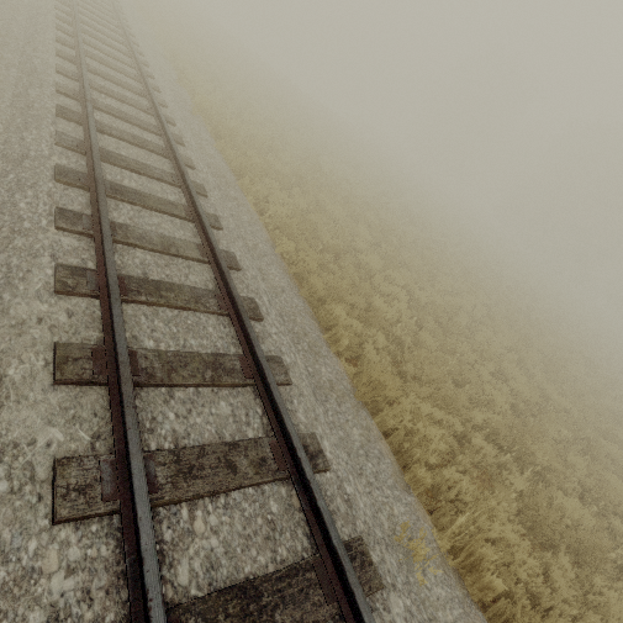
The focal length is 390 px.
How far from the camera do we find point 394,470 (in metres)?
5.20

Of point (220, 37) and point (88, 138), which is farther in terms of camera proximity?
point (220, 37)

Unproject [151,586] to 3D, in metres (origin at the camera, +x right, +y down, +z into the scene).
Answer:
(-0.97, 1.64, 2.51)

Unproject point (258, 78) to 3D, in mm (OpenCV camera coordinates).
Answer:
(-3703, -16369, 26511)

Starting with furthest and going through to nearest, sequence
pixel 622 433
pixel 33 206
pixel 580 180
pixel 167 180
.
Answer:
1. pixel 580 180
2. pixel 622 433
3. pixel 167 180
4. pixel 33 206

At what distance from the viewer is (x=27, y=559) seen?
246 centimetres

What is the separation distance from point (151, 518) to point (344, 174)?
1918 centimetres

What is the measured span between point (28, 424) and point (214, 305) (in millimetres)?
2459

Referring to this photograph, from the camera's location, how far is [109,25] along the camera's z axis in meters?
12.6

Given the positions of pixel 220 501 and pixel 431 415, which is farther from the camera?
pixel 431 415

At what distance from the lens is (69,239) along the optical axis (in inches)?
178

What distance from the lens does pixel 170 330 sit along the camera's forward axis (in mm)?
4432

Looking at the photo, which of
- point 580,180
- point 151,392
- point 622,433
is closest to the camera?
point 151,392

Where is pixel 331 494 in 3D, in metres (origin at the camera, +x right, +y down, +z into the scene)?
(0.20, 1.81, 4.10)

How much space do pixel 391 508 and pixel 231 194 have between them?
6.82m

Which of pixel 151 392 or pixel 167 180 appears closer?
pixel 151 392

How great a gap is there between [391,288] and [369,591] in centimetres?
743

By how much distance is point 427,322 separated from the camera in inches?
416
